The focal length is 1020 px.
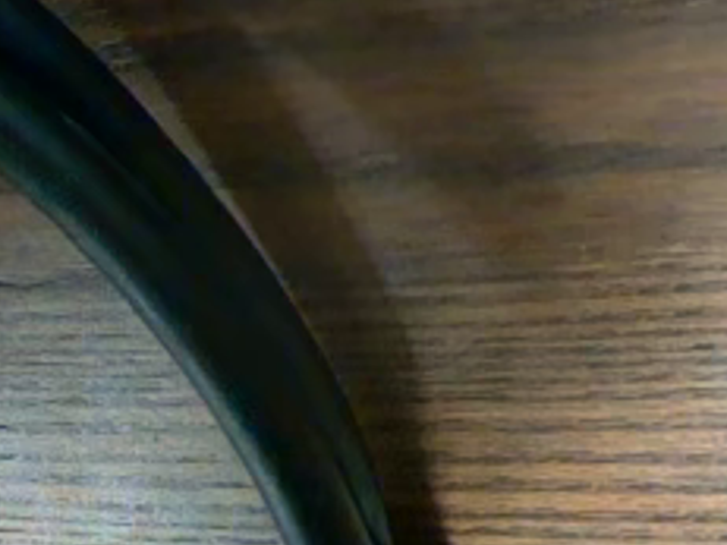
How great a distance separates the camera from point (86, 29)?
0.080 meters

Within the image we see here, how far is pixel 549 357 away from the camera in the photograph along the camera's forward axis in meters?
0.083

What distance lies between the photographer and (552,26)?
7.1 cm

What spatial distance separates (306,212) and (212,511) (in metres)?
0.035

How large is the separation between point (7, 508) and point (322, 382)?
4.5 cm

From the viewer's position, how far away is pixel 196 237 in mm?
78

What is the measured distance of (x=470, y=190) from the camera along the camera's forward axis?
7.8cm

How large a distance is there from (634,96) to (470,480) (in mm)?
37

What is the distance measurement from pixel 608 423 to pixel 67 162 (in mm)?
48

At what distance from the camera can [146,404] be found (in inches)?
3.78

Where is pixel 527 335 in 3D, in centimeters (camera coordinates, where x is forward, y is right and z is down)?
(8.2, 1.3, 0.5)

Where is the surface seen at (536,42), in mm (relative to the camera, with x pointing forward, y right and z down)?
(72, 12, -16)

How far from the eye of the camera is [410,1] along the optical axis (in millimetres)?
73

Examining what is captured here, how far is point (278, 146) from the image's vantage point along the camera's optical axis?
8.0cm

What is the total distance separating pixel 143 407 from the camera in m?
0.096

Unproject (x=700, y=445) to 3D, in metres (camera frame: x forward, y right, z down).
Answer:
(0.083, 0.028, 0.014)

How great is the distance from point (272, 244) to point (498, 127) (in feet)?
0.070
